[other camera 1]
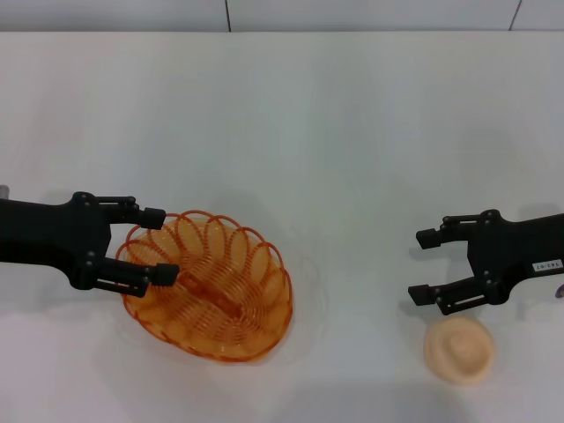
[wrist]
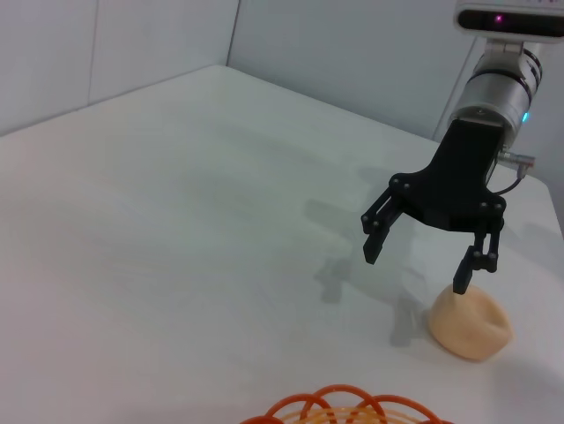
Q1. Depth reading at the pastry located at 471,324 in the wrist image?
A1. About 0.413 metres from the camera.

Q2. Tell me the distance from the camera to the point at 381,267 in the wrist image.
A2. The depth is 0.516 metres.

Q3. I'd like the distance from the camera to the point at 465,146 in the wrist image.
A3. Close to 0.424 metres.

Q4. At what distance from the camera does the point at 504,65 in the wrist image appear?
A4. It's 0.457 metres away.

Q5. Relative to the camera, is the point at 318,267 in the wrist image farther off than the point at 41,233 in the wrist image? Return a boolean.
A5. True

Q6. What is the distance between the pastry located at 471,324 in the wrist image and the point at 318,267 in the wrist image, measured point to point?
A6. They're about 0.138 metres apart.

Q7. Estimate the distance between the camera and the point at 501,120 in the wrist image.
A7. Close to 0.431 metres.

